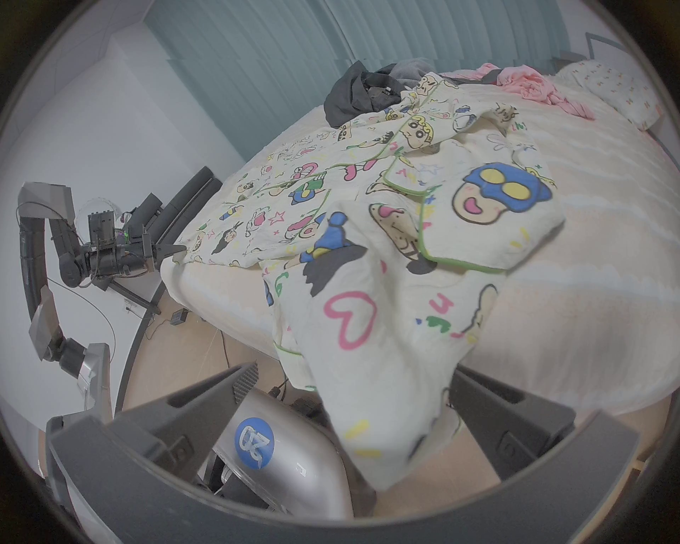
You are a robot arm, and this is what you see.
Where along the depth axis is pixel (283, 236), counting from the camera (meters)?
Pixel (283, 236) sits about 0.189 m away.
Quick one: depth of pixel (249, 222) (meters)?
Close to 0.248 m.
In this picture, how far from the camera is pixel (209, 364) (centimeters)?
The camera is 71.9 cm from pixel (209, 364).
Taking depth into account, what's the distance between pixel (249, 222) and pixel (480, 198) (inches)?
10.6 in or so.
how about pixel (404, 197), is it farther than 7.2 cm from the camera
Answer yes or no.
yes
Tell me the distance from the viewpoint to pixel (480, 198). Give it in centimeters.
That's 8.6 cm.
